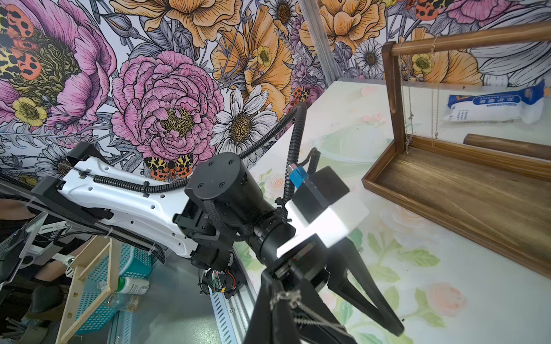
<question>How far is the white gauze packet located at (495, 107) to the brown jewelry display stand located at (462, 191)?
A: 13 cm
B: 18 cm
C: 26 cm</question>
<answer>B</answer>
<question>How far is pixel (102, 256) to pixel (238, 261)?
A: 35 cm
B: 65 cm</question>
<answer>B</answer>
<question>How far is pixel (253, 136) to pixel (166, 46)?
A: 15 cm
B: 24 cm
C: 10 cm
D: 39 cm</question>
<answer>D</answer>
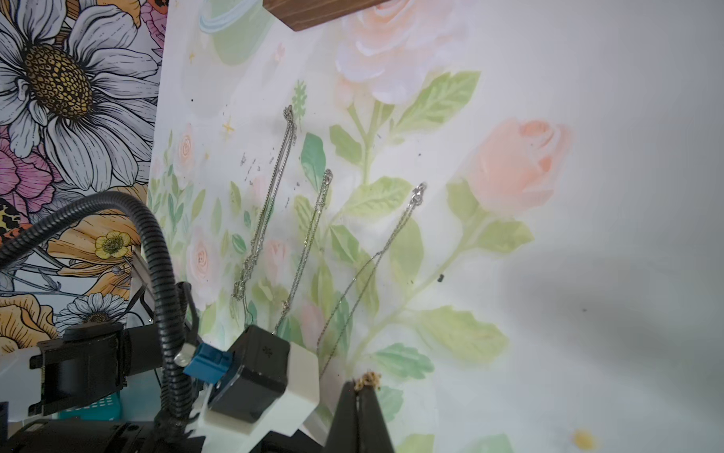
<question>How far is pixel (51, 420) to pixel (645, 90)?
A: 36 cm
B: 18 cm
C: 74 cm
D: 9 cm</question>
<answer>A</answer>
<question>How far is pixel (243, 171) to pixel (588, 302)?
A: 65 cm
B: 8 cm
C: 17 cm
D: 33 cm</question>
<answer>D</answer>
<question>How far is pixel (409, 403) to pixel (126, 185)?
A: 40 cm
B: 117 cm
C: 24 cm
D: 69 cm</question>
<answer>D</answer>
